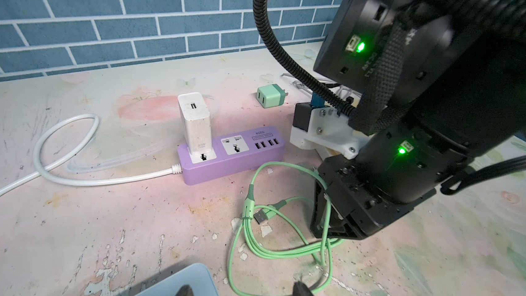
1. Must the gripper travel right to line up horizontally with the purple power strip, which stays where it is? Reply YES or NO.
YES
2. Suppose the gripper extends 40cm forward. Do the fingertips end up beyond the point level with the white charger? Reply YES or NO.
YES
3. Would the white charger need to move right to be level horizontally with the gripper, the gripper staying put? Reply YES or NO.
YES
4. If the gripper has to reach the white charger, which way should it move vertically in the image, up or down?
up
